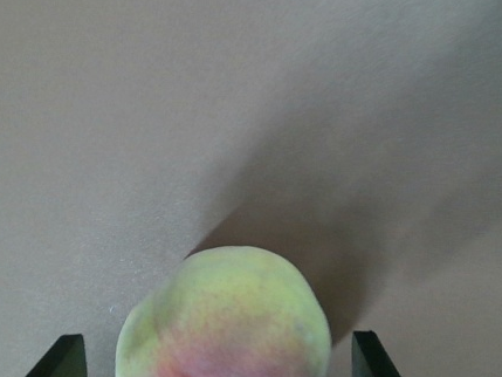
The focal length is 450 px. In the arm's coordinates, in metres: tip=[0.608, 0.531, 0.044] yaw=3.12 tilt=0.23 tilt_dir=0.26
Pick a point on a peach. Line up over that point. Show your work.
Peach: at (221, 351)
Going straight down, the gripper lands at: (219, 341)
Error right in the picture ≈ 0.004 m
Error up in the picture ≈ 0.003 m
Picture right, in the arm's axes = (cos(yaw), sin(yaw)) = (cos(3.12), sin(3.12)) = (-1.000, 0.022)
Picture up, in the arm's axes = (-sin(yaw), cos(yaw)) = (-0.022, -1.000)
Move = error right × picture right + error up × picture up = 0.004 × (-1.000, 0.022) + 0.003 × (-0.022, -1.000) = (-0.004, -0.003) m
Goal = tip + move = (0.608, 0.531) + (-0.004, -0.003) = (0.604, 0.528) m
Distance to move = √((-0.004)² + (-0.003)²) = 0.005 m
Lined up already (within 0.02 m)? 0.005 < 0.02, so yes
